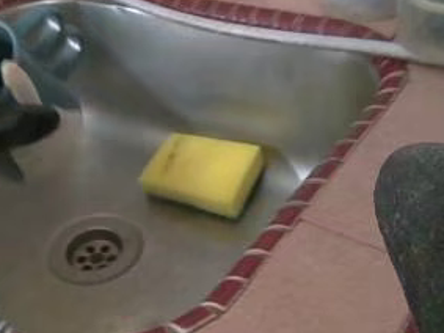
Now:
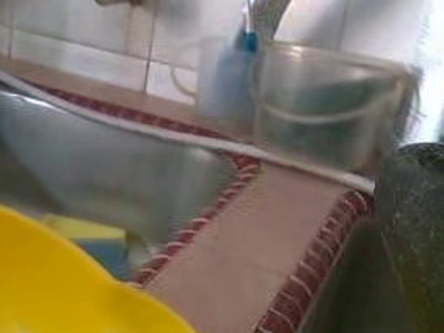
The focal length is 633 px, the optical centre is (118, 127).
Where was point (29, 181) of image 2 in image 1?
[147, 98]
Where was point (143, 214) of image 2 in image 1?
[276, 126]
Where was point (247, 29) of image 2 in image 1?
out of view
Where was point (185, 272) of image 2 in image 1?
[288, 278]
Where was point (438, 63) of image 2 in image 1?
out of view
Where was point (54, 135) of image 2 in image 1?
[162, 48]
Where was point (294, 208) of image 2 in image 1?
out of view
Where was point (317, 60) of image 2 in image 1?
out of view
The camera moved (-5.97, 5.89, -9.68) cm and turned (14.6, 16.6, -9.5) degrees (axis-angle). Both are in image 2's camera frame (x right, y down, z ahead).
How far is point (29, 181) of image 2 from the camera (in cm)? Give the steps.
Match in image 1: (147, 98)
Lens distortion: small
Corrected for the turn = (147, 98) rotated by (-14.6, -16.6, 9.5) degrees = (-50, 253)
Parallax in x = -50 − 29 = -79 px
Pixels from centre = -50 − 118 = -168 px
Depth = (focal length × move right − pixels from centre × move ahead) ÷ parallax = (633 × (-5.97) − (-168) × (-9.68)) ÷ (-79) = (-3779.01 − 1626.24) ÷ (-79) = -5405.25 ÷ (-79) = 68.4 cm
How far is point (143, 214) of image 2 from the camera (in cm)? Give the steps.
Match in image 1: (276, 126)
Lens distortion: small
Corrected for the turn = (276, 126) rotated by (-14.6, -16.6, 9.5) degrees = (76, 300)
Parallax in y = 300 − 214 = 86 px
Pixels from centre = 300 − 127 = 173 px
Depth = (focal length × move down − pixels from centre × move ahead) ÷ parallax = (633 × 5.89 − 173 × (-9.68)) ÷ 86 = (3728.37 − (-1674.64)) ÷ 86 = 5403.01 ÷ 86 = 62.8 cm
